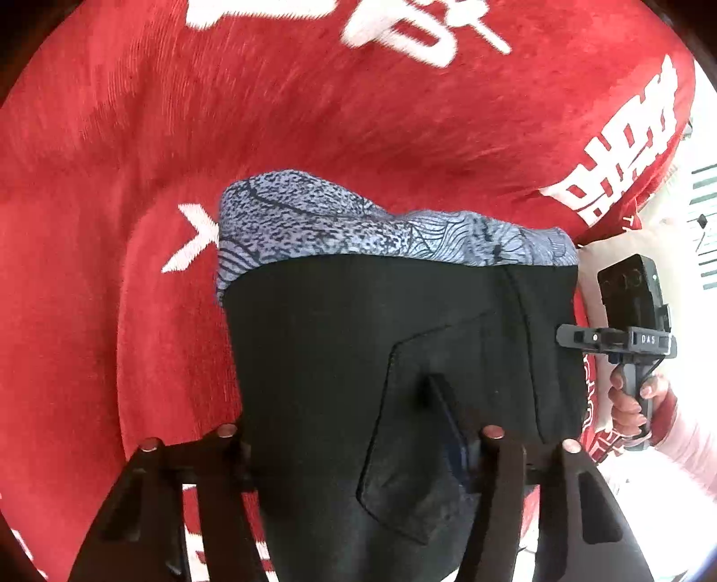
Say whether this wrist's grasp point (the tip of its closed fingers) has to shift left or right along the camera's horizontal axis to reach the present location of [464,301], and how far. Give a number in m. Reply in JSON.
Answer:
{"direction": "right", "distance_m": 0.052}

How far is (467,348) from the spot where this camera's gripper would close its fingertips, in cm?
5.4

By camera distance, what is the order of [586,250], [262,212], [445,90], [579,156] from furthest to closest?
1. [586,250]
2. [579,156]
3. [445,90]
4. [262,212]

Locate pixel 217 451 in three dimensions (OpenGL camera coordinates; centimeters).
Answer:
(-4.5, -4.5, -6.8)

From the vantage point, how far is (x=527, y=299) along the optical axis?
6.39 inches

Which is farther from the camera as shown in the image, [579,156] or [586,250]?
[586,250]

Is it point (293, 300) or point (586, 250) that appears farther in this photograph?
point (586, 250)

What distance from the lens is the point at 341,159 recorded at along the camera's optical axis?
175 millimetres

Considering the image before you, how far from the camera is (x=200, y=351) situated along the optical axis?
0.455 feet

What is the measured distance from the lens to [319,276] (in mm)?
93

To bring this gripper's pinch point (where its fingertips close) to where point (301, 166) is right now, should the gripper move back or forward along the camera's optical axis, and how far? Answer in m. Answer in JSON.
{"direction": "forward", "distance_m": 0.044}

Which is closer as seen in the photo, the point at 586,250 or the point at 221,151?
the point at 221,151

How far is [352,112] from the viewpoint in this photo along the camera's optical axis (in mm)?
133

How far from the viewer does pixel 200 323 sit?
0.465ft

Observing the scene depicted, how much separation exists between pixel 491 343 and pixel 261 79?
7.35 inches

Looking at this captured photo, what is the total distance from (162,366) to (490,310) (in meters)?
0.195

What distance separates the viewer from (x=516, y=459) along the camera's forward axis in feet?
0.199

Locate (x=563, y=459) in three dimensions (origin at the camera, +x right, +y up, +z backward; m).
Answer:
(0.060, -0.046, -0.057)

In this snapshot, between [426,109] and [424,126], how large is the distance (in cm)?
1.5

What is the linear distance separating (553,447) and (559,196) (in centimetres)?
34.1

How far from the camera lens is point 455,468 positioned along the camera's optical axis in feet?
0.243

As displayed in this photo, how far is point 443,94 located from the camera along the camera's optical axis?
0.124 metres

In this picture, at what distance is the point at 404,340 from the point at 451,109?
147mm

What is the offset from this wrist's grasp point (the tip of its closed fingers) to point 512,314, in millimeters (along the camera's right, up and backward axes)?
(94, 30, -24)

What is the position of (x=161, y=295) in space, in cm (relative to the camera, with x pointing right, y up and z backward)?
(-12.4, 0.7, -13.8)

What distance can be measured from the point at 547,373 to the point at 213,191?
0.266 metres

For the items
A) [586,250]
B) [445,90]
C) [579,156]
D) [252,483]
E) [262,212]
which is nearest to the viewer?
[252,483]
